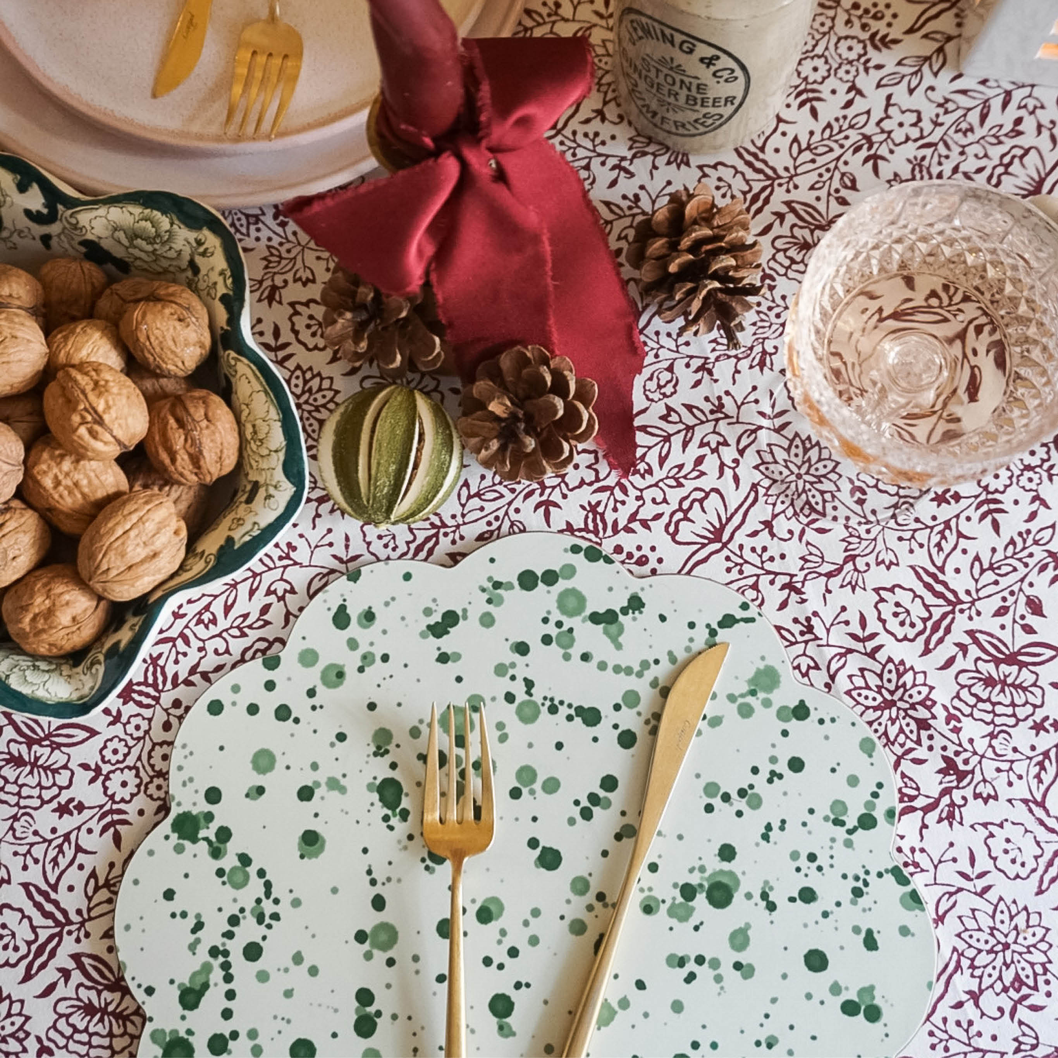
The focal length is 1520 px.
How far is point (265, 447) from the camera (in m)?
0.513
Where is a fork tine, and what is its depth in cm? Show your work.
Pixel: (430, 775)
Endpoints: (430, 822), (435, 704)
Apparent span = √((435 - 430)² + (822 - 704)²) = 118 px
Real span ≈ 4.1 cm
Distance = focal length × real span / apparent span = 1520 × 4.1 / 118 = 52.8 cm
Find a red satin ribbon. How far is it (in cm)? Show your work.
Pixel: (501, 231)
Endpoints: (463, 43), (625, 472)
Apparent span = √((625 - 463)² + (472 - 43)²) = 459 px
Real span ≈ 14.7 cm
Distance = focal length × real span / apparent span = 1520 × 14.7 / 459 = 48.7 cm
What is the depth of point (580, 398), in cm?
51.8
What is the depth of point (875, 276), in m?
0.554
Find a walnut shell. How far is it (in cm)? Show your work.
Pixel: (132, 546)
Endpoints: (91, 587), (172, 506)
Apparent span = √((172 - 91)² + (587 - 506)²) = 115 px
Real span ≈ 3.8 cm
Distance = focal length × real span / apparent span = 1520 × 3.8 / 115 = 50.2 cm
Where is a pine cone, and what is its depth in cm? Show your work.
Pixel: (698, 262)
Endpoints: (671, 197), (734, 347)
Apparent span = √((734 - 671)² + (347 - 197)²) = 163 px
Real span ≈ 5.7 cm
Distance = focal length × real span / apparent span = 1520 × 5.7 / 163 = 53.2 cm
